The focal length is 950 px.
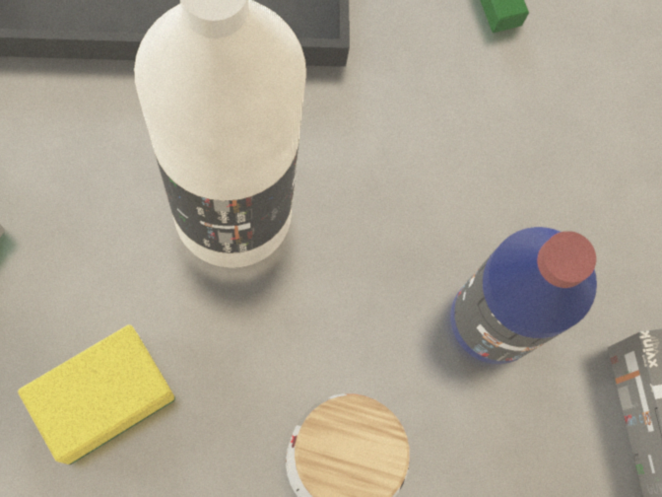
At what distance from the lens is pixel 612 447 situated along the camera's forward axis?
26.86 inches

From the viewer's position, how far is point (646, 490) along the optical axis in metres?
0.666

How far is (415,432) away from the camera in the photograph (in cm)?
67.5

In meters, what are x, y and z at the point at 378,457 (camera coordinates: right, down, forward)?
(0.029, 0.125, 0.568)

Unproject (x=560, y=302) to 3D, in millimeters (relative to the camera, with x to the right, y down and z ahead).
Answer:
(134, 32, 558)

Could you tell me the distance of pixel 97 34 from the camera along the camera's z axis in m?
0.707

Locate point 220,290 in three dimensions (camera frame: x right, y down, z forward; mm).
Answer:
(-81, 31, 692)

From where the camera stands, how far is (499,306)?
577 millimetres

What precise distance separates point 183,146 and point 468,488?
1.104 feet

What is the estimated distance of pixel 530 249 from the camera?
1.845ft

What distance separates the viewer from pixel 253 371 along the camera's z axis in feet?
2.225

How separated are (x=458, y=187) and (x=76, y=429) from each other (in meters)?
0.331

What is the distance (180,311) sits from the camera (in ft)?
2.251

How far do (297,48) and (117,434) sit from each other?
1.031 feet

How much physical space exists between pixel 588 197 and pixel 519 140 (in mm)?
69

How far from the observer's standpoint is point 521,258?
1.850 ft
